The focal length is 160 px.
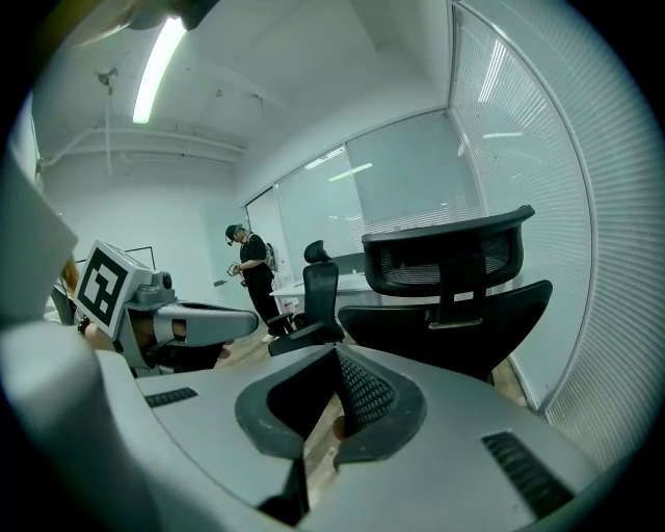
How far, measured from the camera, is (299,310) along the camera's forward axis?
3037 mm

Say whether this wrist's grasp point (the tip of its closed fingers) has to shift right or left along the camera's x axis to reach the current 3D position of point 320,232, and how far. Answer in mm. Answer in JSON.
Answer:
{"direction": "left", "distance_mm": 181}

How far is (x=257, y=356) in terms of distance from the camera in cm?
187.0

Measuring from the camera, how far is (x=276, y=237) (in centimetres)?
253.2

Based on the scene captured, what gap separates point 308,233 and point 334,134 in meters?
1.386

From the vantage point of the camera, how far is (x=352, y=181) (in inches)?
67.51

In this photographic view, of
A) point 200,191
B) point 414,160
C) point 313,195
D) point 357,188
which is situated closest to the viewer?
point 414,160

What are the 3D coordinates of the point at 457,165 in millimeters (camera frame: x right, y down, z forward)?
(1225, -993, 1170)

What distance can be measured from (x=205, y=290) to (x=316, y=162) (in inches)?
108.42

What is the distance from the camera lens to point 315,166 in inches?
75.53

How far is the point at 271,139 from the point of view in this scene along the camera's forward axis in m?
2.208

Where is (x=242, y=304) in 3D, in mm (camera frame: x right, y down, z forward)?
(-1803, 779, 2774)

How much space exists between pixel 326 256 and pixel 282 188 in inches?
68.03

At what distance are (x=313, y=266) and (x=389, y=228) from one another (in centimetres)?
91.5

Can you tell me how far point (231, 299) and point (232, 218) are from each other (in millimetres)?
1606

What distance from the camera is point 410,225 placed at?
1.518 m

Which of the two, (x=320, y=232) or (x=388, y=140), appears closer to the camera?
(x=388, y=140)

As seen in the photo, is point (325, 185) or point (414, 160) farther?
point (325, 185)

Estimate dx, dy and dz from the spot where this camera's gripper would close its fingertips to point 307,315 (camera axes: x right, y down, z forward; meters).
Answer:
(-0.248, 0.409, 1.290)

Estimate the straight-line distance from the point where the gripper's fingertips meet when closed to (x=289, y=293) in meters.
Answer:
1.696

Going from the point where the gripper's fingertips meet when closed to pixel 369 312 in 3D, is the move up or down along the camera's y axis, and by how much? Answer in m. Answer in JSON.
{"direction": "down", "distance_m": 0.044}

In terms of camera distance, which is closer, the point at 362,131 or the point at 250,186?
the point at 362,131

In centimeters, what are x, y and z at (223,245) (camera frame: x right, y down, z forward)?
(-210.6, -37.2, 261.7)

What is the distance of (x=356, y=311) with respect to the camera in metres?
0.331

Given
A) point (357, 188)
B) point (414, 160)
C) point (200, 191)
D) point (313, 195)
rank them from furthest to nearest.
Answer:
point (200, 191)
point (313, 195)
point (357, 188)
point (414, 160)

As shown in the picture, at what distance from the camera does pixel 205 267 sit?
2325 mm

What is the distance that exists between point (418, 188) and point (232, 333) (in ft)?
5.940
